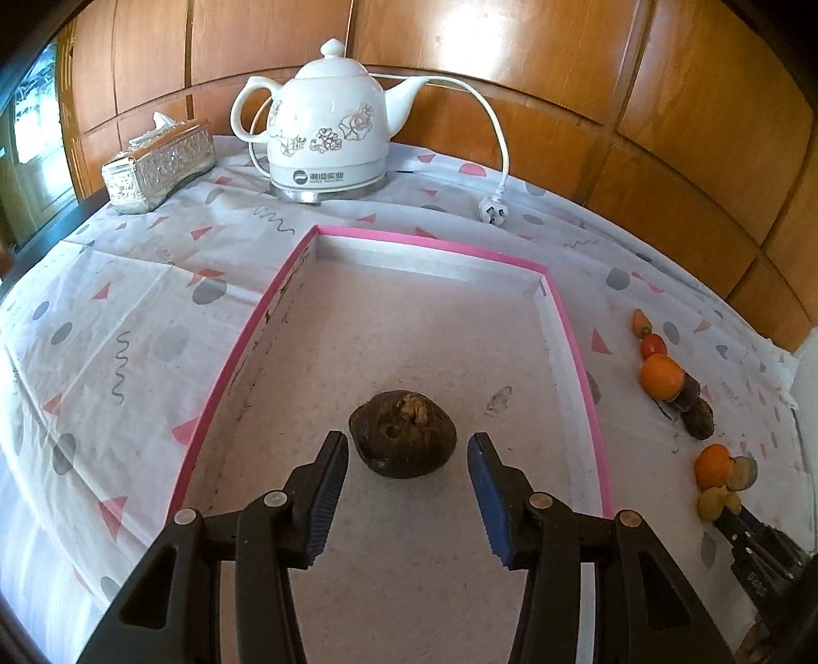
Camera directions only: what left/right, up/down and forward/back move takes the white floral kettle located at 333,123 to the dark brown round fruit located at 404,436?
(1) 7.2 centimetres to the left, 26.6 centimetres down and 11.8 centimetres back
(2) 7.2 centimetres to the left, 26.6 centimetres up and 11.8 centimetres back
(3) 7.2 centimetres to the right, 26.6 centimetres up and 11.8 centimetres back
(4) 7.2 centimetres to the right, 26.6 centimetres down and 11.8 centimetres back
4
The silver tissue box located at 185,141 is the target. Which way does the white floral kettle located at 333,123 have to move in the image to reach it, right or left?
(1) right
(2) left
2
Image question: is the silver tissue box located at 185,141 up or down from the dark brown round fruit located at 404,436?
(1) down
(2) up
2
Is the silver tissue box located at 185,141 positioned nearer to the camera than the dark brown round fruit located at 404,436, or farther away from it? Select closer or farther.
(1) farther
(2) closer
1
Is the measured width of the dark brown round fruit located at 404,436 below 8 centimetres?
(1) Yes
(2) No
1
